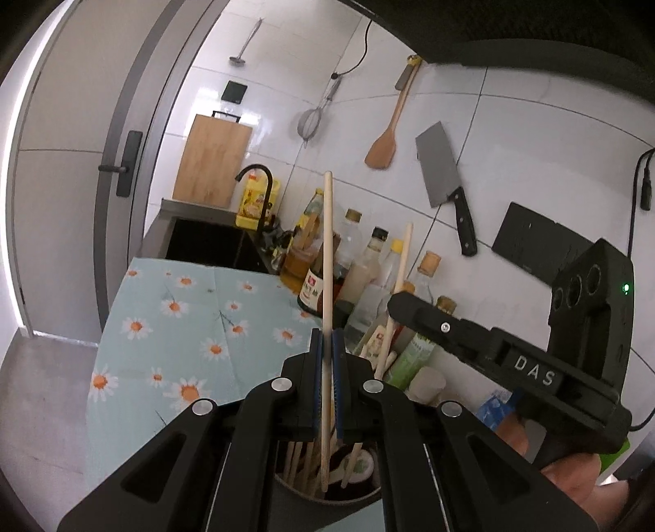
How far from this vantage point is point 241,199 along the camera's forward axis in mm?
1014

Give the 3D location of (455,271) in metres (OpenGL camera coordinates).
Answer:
(0.224, 0.005, -0.407)

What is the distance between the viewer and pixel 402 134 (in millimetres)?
540

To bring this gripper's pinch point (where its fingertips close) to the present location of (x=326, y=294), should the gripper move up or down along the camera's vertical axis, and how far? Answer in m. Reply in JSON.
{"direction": "up", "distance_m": 0.024}

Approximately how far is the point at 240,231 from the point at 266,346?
0.695m

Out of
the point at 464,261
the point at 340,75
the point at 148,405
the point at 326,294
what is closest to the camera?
the point at 326,294

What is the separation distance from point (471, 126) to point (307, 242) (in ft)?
1.571

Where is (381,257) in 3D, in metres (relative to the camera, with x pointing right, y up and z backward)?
(0.107, 0.034, -0.512)

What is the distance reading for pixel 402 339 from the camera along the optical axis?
0.422m

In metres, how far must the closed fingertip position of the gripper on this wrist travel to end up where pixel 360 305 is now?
0.381

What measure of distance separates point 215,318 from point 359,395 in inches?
17.22

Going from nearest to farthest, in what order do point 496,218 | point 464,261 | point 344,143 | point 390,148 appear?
point 496,218
point 464,261
point 390,148
point 344,143

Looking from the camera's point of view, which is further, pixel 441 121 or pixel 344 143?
pixel 344 143

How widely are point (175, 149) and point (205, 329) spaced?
81.5 centimetres

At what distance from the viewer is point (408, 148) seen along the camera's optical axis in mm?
522

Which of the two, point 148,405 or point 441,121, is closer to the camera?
point 148,405

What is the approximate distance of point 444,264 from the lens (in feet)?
1.404

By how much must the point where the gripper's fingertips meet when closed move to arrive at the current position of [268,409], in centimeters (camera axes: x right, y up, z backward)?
(-1.8, -0.6, 6.4)

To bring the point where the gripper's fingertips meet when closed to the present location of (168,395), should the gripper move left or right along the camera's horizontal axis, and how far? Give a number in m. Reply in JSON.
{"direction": "left", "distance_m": 0.212}

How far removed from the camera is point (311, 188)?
2.903 ft

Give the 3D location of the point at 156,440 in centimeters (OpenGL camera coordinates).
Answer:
(-4.9, -4.7, -4.7)

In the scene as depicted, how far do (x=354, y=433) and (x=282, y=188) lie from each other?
3.714ft

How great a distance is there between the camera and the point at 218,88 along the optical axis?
0.738 m

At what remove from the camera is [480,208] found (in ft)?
1.221

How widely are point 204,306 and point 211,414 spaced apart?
45.5 centimetres

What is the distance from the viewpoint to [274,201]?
3.429 ft

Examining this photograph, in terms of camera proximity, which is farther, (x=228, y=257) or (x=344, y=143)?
(x=228, y=257)
